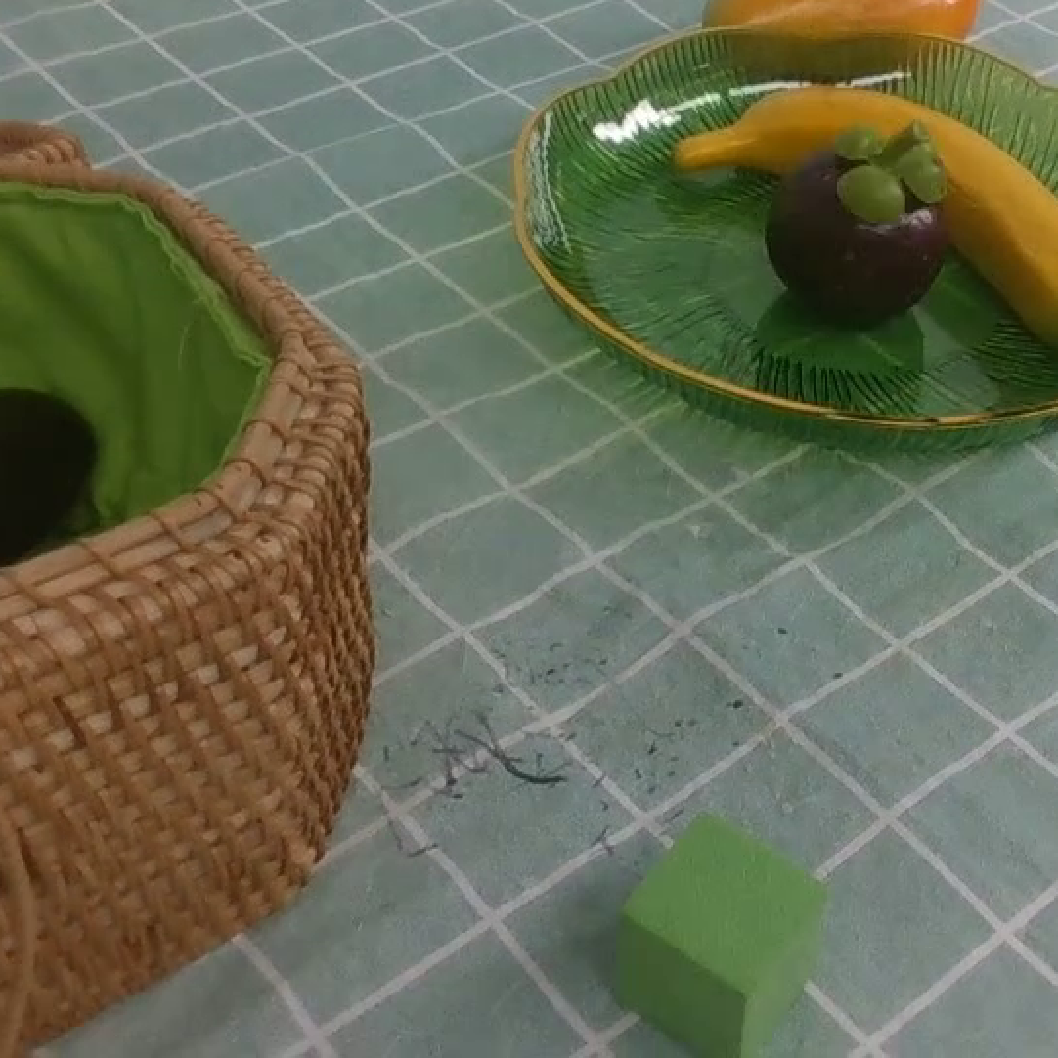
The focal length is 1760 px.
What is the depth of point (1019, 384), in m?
0.597
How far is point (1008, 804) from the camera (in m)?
0.462
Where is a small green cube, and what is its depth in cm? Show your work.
Location: (720, 914)
Edges: (637, 885), (799, 995)
Span in pixels = √((799 − 637)² + (995 − 885)²) = 196 px
Real span ≈ 4.5 cm
Depth = focal length × real span ÷ span in pixels = 1760 × 4.5 ÷ 196 = 40.4 cm
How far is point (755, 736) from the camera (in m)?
0.474
